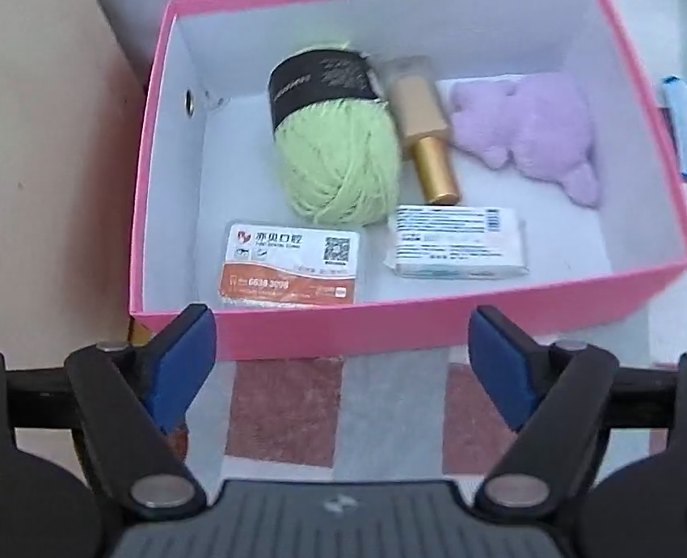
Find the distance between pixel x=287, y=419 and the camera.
Seen from the camera, pixel x=287, y=419 lies at a depth of 14.3 inches.
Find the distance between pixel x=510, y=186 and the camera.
Seen from the camera, pixel x=510, y=186 lies at a depth of 15.8 inches.
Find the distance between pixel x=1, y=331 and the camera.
Seen from the camera, pixel x=1, y=331 lies at a depth of 9.4 inches.
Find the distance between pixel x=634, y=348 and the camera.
Seen from the camera, pixel x=634, y=348 lies at a depth of 14.4 inches.
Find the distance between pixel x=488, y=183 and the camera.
Seen from the camera, pixel x=488, y=183 lies at a depth of 15.9 inches.
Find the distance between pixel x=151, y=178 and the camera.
Seen from the camera, pixel x=151, y=178 lies at a depth of 12.3 inches.
